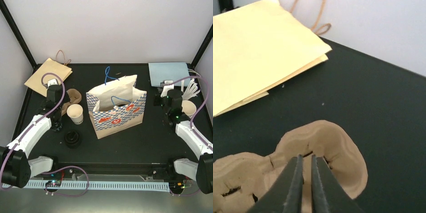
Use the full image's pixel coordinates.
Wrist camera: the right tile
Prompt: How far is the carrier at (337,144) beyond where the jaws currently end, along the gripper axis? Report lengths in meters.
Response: About 0.125 m

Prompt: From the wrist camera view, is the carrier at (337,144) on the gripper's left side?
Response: Nope

